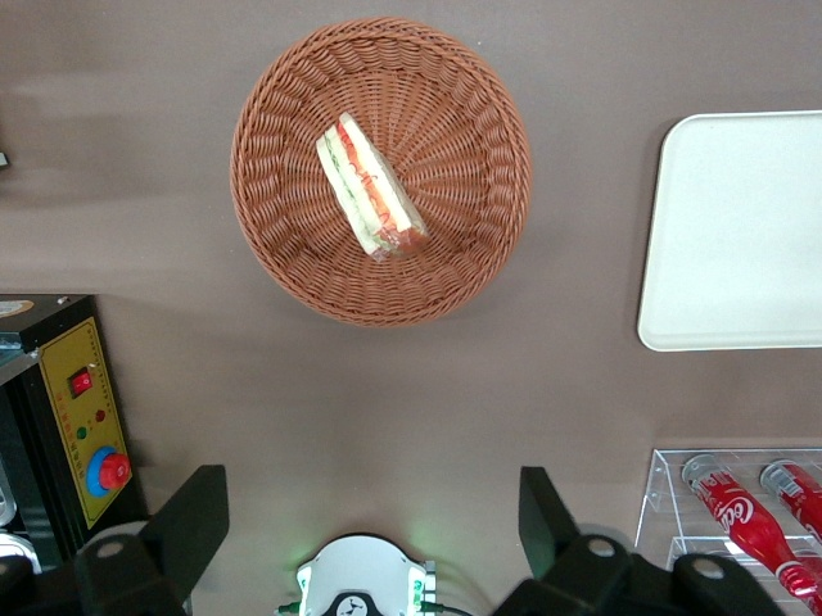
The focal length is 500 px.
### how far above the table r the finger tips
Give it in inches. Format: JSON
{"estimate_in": 16.5}

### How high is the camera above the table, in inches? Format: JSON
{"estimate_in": 21.7}

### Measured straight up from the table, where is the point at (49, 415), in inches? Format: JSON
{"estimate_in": 4.5}

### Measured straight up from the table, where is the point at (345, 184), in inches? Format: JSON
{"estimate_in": 3.3}

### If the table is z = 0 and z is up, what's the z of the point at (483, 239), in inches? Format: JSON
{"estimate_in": 1.3}

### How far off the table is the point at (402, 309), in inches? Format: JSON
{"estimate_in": 1.8}

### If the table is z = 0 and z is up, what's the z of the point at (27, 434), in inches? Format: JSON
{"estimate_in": 5.3}

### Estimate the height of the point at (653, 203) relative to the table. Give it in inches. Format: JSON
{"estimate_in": 0.0}

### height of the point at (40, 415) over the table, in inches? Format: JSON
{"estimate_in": 4.9}

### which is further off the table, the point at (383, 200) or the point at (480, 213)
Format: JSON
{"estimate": "point at (383, 200)"}

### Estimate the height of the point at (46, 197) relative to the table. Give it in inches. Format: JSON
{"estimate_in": 0.0}

